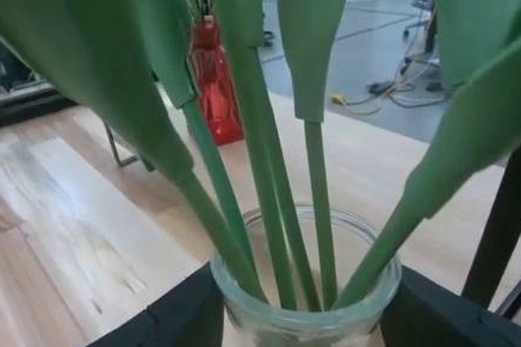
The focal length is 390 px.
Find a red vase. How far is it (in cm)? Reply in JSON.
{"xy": [218, 105], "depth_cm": 36.7}
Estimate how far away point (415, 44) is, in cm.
375.0
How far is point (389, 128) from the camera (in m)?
2.481
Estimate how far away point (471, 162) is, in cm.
6.3
